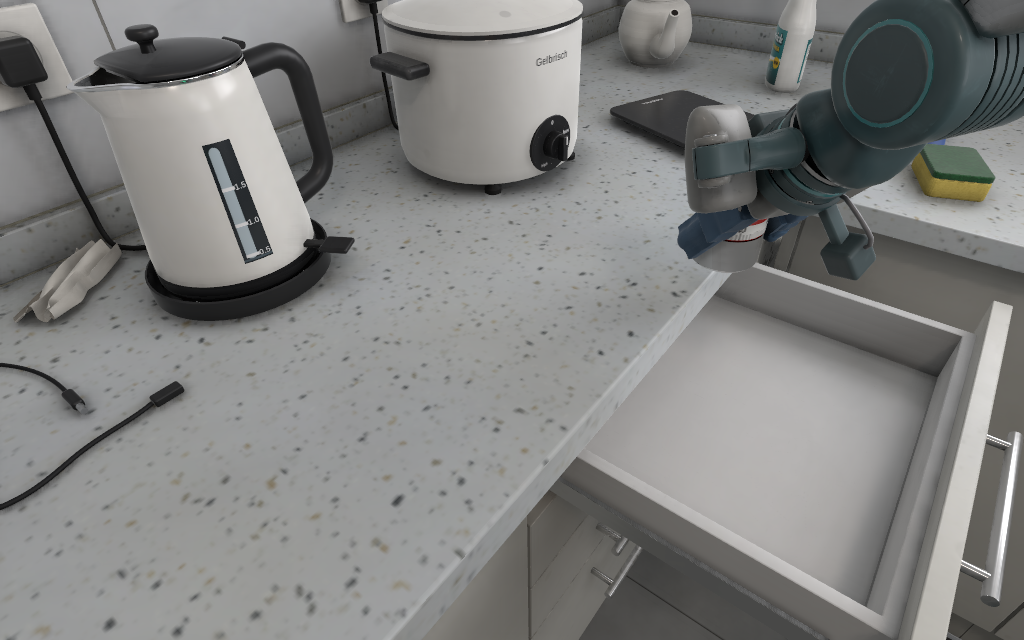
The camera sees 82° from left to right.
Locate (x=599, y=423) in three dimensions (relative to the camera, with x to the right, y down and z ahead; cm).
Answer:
(7.3, 8.6, 49.0)

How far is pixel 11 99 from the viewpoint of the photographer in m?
0.575

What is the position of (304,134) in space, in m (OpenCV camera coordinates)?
(-0.295, -0.264, 0.837)

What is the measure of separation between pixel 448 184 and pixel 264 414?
41.9 cm

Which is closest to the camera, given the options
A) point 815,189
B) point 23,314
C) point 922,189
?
point 815,189

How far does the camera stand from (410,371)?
504mm

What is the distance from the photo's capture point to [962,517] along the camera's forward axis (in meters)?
0.433

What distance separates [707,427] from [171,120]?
570 millimetres

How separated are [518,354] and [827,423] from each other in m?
0.350

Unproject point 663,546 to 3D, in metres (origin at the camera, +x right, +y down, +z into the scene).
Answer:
(0.128, 0.191, 0.497)

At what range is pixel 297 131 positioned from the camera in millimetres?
826

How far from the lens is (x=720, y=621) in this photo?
1.130m

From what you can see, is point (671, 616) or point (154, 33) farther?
point (671, 616)

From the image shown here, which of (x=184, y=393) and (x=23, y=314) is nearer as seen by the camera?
(x=184, y=393)

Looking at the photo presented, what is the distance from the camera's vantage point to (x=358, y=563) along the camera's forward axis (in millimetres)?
370

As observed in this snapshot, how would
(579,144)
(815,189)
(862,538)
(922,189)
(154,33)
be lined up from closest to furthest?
(815,189), (154,33), (862,538), (922,189), (579,144)

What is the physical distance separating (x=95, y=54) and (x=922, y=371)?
0.974 m

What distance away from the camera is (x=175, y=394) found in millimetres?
485

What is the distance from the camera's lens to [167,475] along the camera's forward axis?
42.6cm

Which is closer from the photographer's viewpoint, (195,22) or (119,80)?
(119,80)

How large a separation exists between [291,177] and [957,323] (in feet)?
2.681

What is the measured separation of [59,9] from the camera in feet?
1.921

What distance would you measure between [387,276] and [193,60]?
0.251m
